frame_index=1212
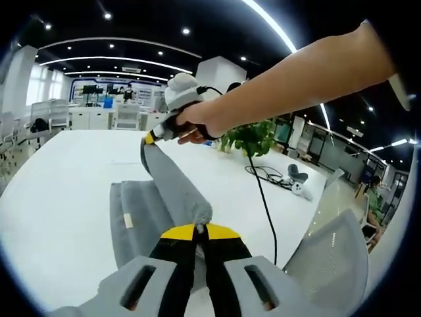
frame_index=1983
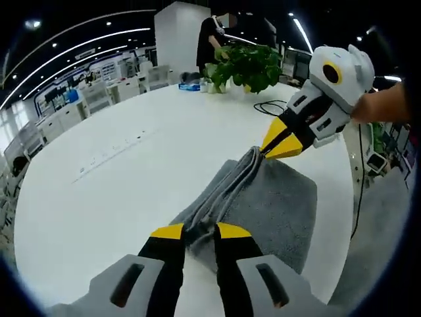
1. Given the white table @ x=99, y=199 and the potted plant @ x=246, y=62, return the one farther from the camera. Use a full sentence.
Comparing how far the white table @ x=99, y=199 and the potted plant @ x=246, y=62 are from the camera, the farther is the potted plant.
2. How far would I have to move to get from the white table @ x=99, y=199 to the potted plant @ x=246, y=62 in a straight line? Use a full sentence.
Measured point to point, the white table @ x=99, y=199 and the potted plant @ x=246, y=62 are 69.0 centimetres apart.
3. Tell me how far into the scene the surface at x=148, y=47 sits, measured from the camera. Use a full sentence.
Seen from the camera, the surface at x=148, y=47 lies at a depth of 389.0 centimetres.
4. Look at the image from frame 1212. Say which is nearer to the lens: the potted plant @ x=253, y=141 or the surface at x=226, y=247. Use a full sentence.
In the comparison between the potted plant @ x=253, y=141 and the surface at x=226, y=247, the closer to the camera is the surface at x=226, y=247.
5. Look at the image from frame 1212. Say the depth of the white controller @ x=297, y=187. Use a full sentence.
The image puts the white controller @ x=297, y=187 at a depth of 59.4 centimetres.
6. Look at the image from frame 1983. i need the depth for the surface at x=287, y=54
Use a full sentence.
The distance from the camera to the surface at x=287, y=54 is 388.7 centimetres.
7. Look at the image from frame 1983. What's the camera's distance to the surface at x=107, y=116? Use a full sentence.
The distance from the camera to the surface at x=107, y=116 is 57.5 centimetres.
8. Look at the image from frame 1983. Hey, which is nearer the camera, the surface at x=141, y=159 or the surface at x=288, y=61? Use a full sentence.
Between the surface at x=141, y=159 and the surface at x=288, y=61, the lens is nearest to the surface at x=141, y=159.
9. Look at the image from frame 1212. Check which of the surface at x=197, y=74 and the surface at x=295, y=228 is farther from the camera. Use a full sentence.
Between the surface at x=197, y=74 and the surface at x=295, y=228, the more distant from the lens is the surface at x=197, y=74.
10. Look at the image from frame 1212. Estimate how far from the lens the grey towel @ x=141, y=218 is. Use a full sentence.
The distance from the camera to the grey towel @ x=141, y=218 is 27.7 centimetres.
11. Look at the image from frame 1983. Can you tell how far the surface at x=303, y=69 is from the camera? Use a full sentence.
By my estimate, the surface at x=303, y=69 is 382.5 centimetres from the camera.
